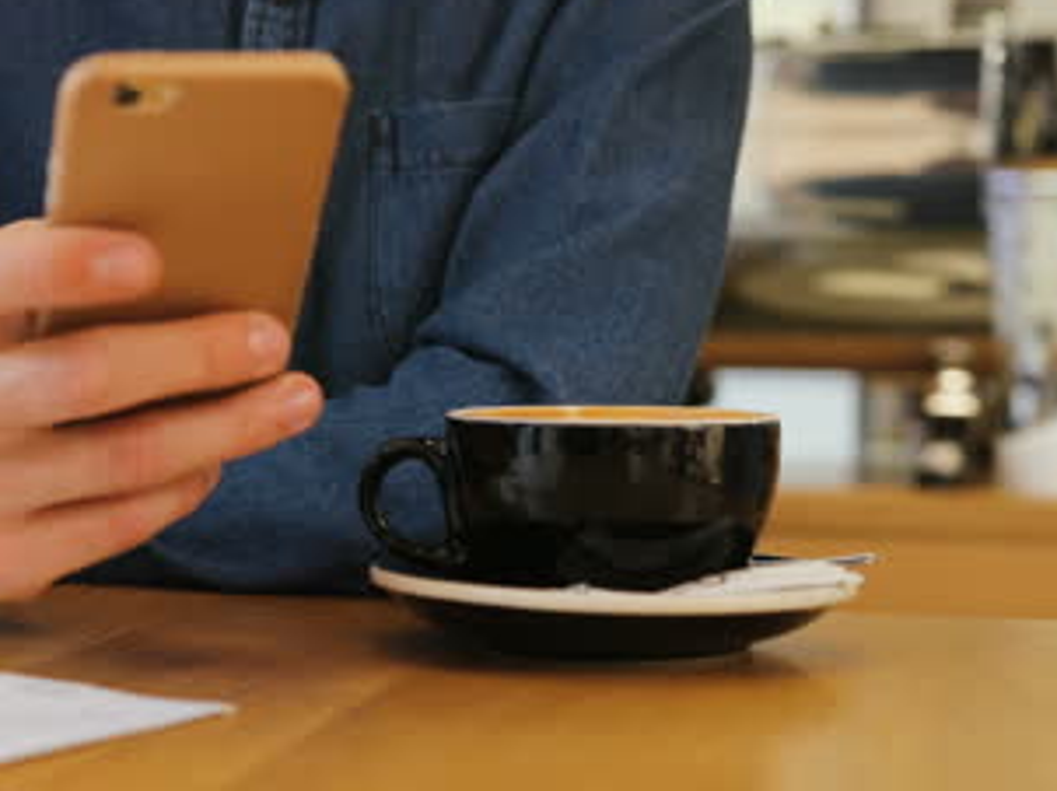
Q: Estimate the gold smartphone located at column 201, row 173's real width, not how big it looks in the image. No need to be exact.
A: 7 cm
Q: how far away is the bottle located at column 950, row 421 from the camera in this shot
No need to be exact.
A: 247 cm
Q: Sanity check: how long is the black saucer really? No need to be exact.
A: 14 cm
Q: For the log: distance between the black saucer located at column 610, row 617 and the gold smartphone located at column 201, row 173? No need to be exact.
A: 18 cm
